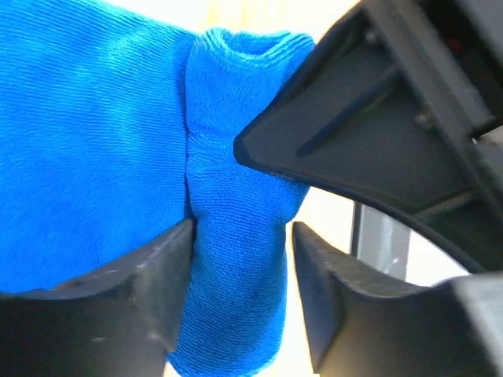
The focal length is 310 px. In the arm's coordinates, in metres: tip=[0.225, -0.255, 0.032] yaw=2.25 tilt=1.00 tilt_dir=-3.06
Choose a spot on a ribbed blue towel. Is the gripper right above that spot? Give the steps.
Ribbed blue towel: at (95, 141)
Spot straight below the gripper: (241, 226)
Offset right in the image ≈ -0.058 m
Offset up in the image ≈ 0.041 m
Image right, in the arm's axes = (cos(yaw), sin(yaw)) = (cos(2.25), sin(2.25)) = (-0.628, 0.778)
Image up, in the arm's axes = (-sin(yaw), cos(yaw)) = (-0.778, -0.628)
Move = offset right × image right + offset up × image up = -0.058 × (-0.628, 0.778) + 0.041 × (-0.778, -0.628) = (0.005, -0.071) m
Goal = tip + move = (0.225, -0.255) + (0.005, -0.071) = (0.230, -0.326) m
Distance to move = √(0.005² + (-0.071)²) = 0.071 m
Lined up (within 0.02 m)? 0.071 ≥ 0.02, so no
